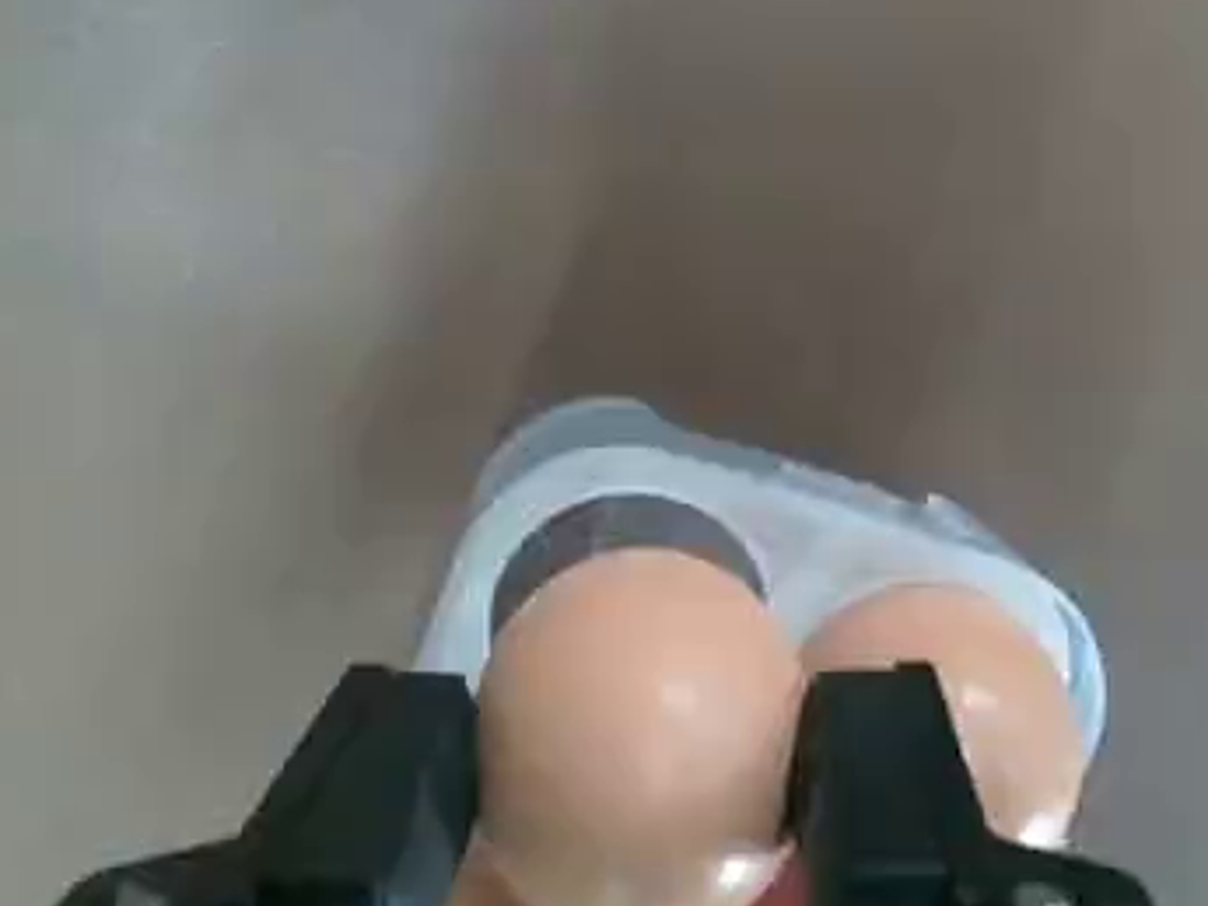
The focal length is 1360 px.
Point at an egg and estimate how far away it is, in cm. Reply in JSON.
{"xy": [642, 680], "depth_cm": 12.9}
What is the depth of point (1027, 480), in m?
0.235
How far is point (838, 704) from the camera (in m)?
0.129
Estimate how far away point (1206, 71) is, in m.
0.227
